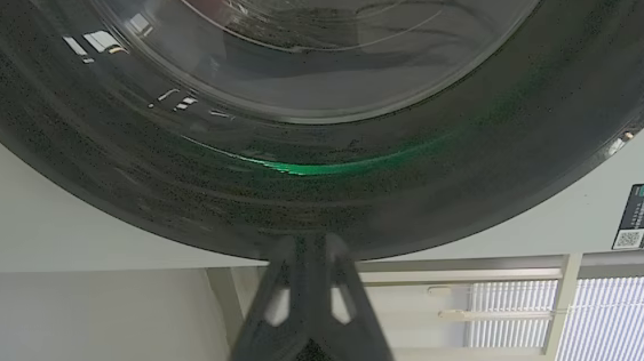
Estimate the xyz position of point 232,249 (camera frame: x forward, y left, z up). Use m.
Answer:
(0.387, 0.062, -0.048)

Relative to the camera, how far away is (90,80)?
0.331m

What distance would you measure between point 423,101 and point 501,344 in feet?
5.434

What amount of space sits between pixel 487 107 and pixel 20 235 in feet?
1.260

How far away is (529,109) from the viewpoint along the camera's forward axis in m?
0.333

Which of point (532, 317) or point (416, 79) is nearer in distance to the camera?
point (416, 79)

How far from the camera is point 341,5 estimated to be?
40.8 cm

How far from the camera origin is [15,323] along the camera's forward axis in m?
0.747

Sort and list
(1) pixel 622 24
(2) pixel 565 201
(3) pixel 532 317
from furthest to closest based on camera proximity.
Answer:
(3) pixel 532 317 > (2) pixel 565 201 > (1) pixel 622 24

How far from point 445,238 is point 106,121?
0.228 m

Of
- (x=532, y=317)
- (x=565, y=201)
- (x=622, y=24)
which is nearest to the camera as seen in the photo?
(x=622, y=24)

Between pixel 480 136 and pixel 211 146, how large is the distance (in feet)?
0.547

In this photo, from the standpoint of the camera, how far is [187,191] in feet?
1.187

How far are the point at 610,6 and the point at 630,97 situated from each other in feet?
0.173

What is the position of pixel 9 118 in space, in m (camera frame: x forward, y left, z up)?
(0.331, 0.190, 0.037)

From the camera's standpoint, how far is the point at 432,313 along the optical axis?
179.4 cm

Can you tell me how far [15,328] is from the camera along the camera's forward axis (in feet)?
2.448

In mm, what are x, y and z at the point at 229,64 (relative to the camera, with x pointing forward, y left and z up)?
(384, 65, 80)

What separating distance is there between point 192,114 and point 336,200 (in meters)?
0.107

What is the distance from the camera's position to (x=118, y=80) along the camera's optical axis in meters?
0.336

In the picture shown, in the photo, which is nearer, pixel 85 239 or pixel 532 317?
pixel 85 239

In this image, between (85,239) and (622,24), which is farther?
(85,239)

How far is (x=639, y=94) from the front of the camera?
0.314 m
